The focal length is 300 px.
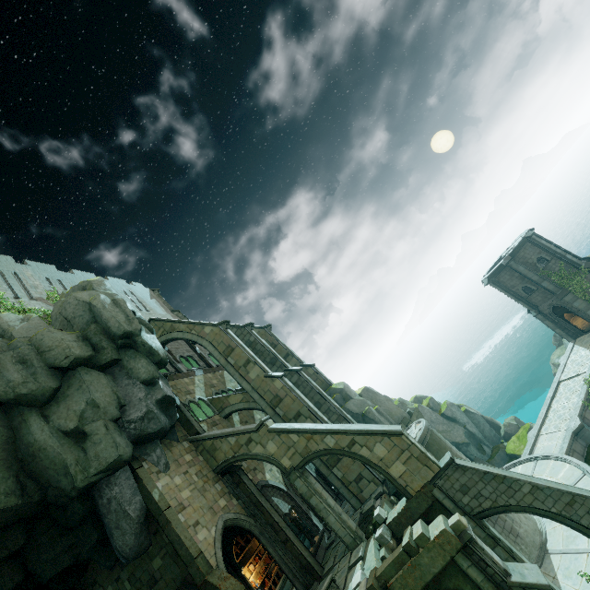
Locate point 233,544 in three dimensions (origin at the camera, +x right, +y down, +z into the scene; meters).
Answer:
(-3.55, 14.44, 17.08)

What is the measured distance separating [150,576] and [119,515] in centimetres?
322

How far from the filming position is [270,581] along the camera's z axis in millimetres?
17953

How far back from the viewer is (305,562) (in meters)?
15.5

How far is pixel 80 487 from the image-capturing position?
13094 mm

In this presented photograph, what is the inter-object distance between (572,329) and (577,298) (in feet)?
12.3

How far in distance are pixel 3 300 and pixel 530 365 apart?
9744 cm

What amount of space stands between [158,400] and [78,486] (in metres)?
4.81

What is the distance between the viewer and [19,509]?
12.8 meters

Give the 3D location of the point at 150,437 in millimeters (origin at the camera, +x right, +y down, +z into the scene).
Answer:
(-7710, 7612, 15766)

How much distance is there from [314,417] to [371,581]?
9938mm

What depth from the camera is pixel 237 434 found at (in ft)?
56.7

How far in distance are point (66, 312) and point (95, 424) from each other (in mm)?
8213

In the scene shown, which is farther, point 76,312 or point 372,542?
point 76,312

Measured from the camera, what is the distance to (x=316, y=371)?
29.2 metres

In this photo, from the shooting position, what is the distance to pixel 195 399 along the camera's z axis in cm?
2217

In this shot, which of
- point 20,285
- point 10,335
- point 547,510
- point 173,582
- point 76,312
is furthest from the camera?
point 20,285

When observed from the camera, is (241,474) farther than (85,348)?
Yes

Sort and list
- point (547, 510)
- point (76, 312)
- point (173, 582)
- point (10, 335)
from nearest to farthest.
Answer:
point (547, 510)
point (173, 582)
point (10, 335)
point (76, 312)

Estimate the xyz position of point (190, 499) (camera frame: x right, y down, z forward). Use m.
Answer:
(-5.36, 10.47, 15.12)

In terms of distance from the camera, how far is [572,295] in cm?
2766

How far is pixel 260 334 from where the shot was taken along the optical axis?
3175cm
